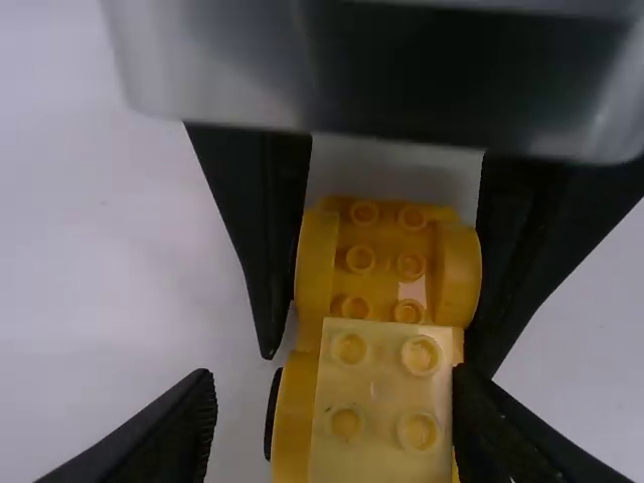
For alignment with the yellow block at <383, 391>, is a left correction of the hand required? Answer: no
